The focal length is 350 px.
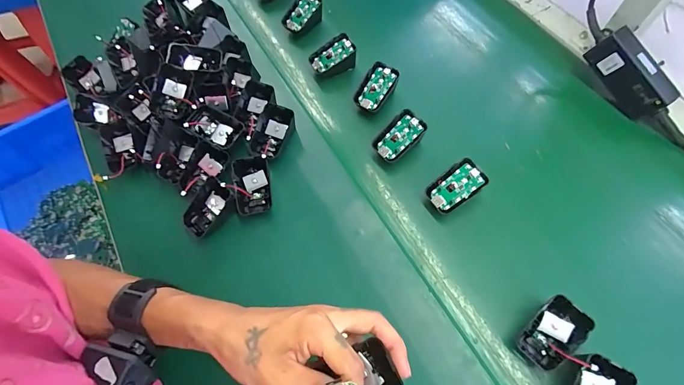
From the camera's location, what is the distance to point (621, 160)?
471mm

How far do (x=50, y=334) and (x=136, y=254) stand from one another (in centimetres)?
16.5

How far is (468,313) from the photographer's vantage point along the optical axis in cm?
38.0

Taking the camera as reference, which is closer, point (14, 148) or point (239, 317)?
point (239, 317)

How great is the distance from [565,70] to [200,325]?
1.952ft

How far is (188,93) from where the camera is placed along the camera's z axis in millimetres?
481

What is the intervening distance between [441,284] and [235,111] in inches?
13.60

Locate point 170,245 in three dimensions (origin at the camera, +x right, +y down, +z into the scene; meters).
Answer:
(-0.210, 0.065, 0.434)

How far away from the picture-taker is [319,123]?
501 mm

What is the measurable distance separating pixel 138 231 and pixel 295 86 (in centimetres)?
29.1

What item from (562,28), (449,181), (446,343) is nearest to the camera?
(446,343)

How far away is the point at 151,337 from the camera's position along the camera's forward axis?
302mm

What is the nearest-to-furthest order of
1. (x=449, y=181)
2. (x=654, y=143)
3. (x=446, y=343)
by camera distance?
(x=446, y=343) < (x=449, y=181) < (x=654, y=143)

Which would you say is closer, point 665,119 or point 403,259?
point 403,259

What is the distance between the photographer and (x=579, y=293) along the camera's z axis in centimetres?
45.1

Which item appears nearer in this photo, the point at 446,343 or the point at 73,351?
the point at 73,351

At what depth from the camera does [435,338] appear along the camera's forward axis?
14.31 inches

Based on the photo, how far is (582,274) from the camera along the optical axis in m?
0.46

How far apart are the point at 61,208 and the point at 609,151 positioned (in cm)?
114.9

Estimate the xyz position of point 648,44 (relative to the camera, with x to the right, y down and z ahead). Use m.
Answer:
(0.473, -0.229, 0.521)

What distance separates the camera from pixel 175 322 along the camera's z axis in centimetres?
27.9

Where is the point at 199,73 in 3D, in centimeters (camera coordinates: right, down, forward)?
(-19.6, -16.5, 48.3)

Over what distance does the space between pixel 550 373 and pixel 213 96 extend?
0.51m
